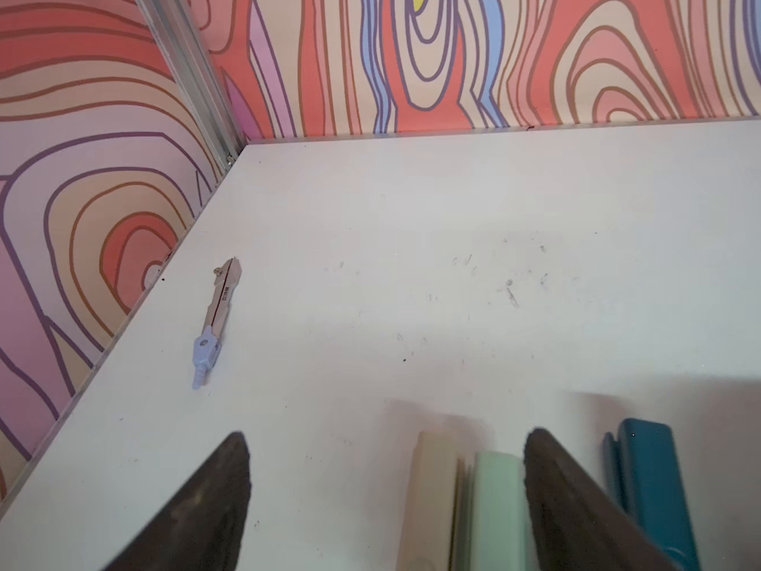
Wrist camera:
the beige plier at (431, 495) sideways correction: 2.4 centimeters right
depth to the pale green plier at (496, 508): 16.5 centimeters
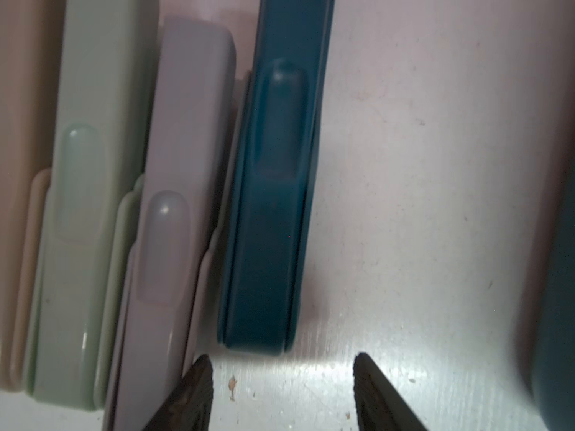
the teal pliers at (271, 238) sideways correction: 0.2 centimeters left
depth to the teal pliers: 8.1 centimeters
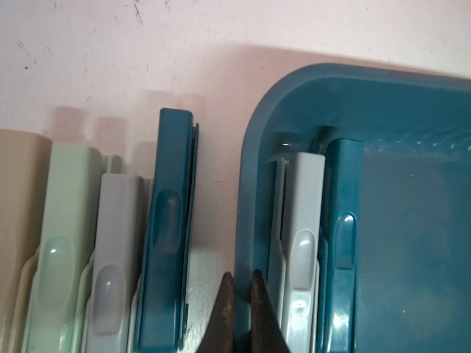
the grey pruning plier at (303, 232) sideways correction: 4.6 centimeters right
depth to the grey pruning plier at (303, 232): 13.2 centimeters
